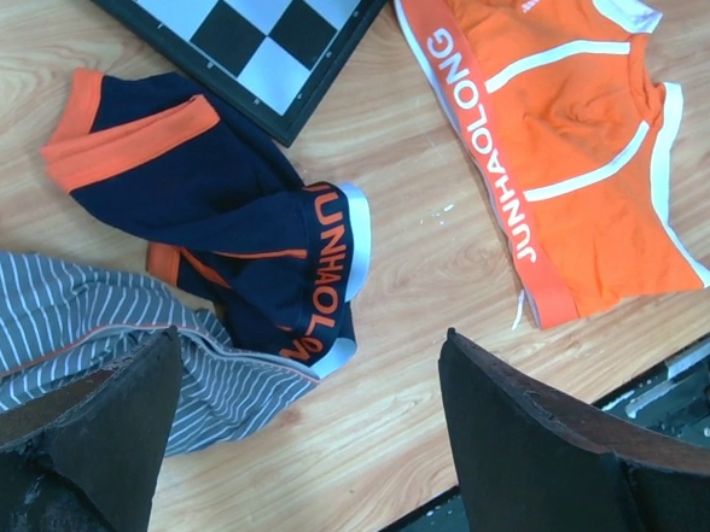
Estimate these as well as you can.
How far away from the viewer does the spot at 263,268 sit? 31.4 centimeters
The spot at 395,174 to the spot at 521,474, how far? 32.0 centimeters
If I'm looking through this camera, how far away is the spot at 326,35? 34.9 centimeters
